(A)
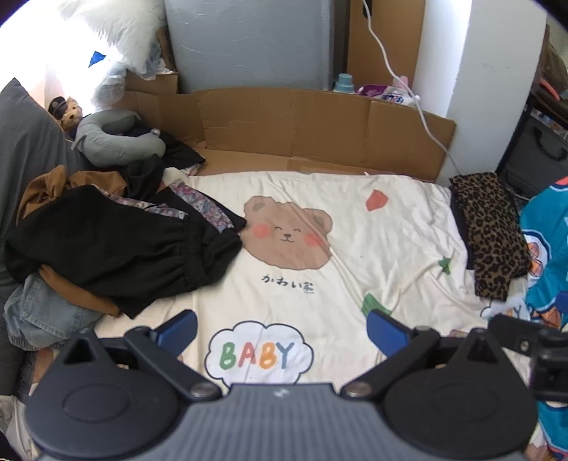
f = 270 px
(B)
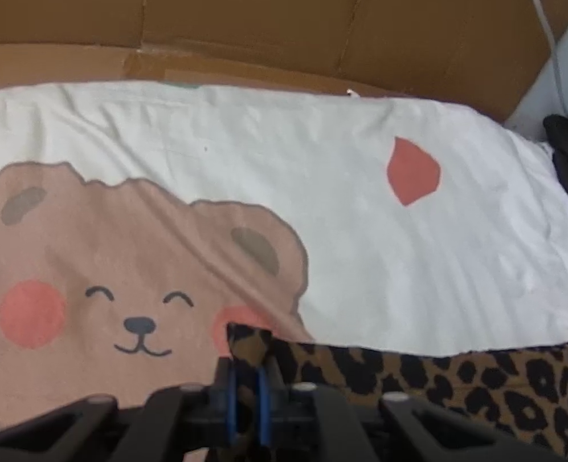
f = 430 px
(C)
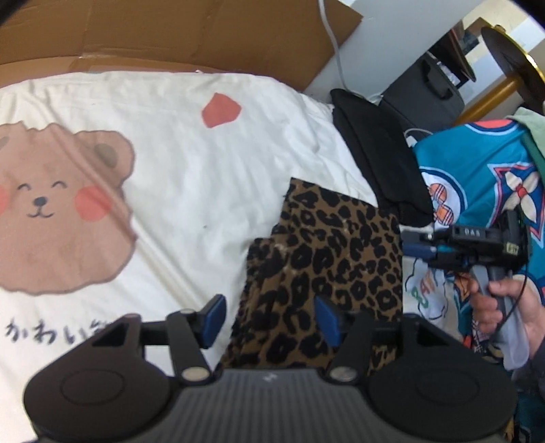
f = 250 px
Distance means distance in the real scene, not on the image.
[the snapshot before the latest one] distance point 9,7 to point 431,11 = 42 centimetres.
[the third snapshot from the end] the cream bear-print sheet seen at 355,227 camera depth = 56 centimetres.
